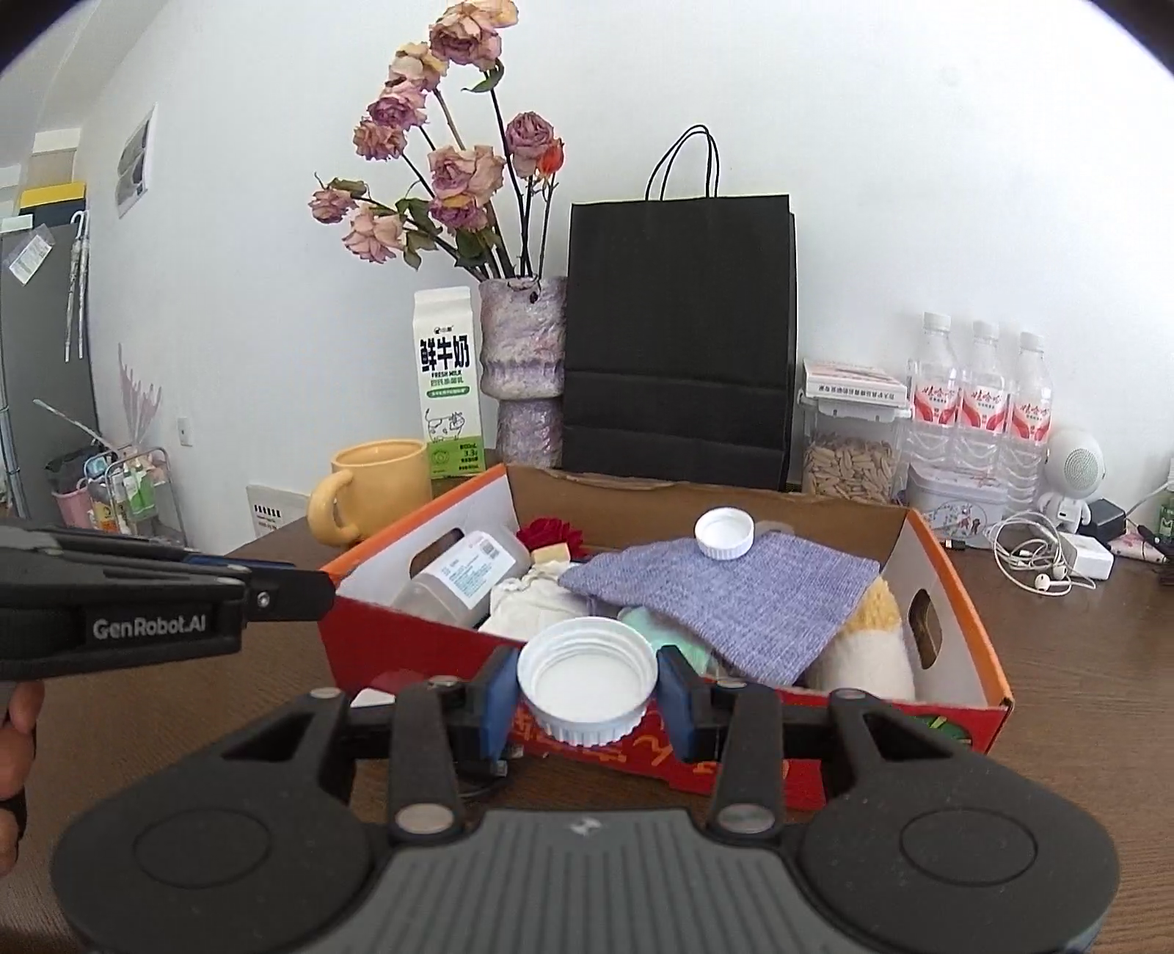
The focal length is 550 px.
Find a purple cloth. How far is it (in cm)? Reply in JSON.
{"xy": [734, 595], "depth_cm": 23.8}
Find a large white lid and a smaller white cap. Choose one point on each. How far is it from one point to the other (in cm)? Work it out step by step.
Large white lid: at (587, 678), depth ≈ 13.7 cm
Smaller white cap: at (723, 533), depth ≈ 26.9 cm
Gap in the image plane ≈ 7.7 cm
Depth gap = 26.9 − 13.7 = 13.2 cm
Total distance = √(gap in the image plane² + depth gap²) = √(7.7² + 13.2²) = 15.3 cm
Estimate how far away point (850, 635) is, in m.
0.234
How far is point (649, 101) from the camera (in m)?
0.538
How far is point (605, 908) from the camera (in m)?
0.043
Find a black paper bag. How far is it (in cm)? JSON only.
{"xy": [678, 330], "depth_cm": 53.7}
